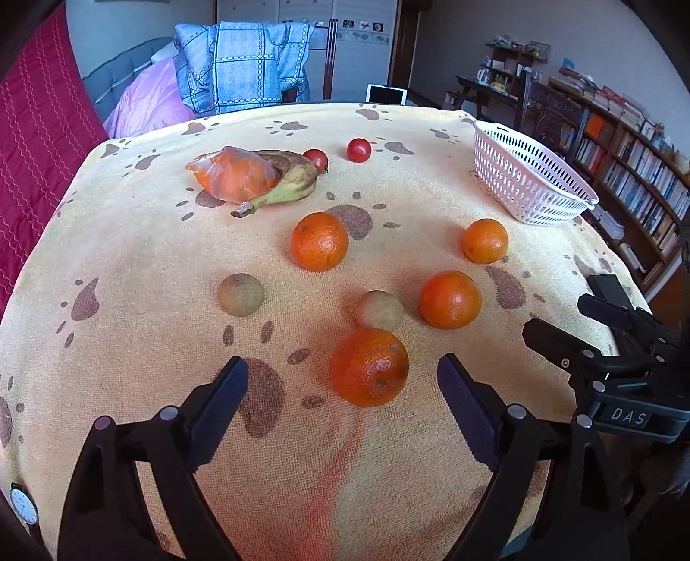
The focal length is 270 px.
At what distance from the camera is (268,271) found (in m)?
0.183

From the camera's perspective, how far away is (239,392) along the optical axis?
9.8 centimetres

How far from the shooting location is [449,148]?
0.358 metres

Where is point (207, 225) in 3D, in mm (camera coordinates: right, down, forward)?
(-118, -52, 207)

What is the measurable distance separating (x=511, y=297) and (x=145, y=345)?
0.277 metres

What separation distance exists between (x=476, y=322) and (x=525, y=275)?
0.089m

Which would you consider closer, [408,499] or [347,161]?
[408,499]

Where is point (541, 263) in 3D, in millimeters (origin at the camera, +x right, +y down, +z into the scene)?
(205, -22, 219)

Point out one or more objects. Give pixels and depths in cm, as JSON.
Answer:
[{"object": "bagged fruit", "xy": [235, 174], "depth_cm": 18.4}, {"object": "kiwi", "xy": [380, 310], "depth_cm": 14.7}, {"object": "banana", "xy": [284, 185], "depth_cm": 19.7}]

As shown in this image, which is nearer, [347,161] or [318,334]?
[318,334]

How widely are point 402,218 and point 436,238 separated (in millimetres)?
36

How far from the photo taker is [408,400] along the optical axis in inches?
5.42

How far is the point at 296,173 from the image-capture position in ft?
0.668

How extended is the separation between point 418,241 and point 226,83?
0.633 meters

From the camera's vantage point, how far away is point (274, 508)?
9.5 cm

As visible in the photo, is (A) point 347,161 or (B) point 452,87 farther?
(B) point 452,87

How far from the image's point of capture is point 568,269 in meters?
0.220

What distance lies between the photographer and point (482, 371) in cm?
14.9
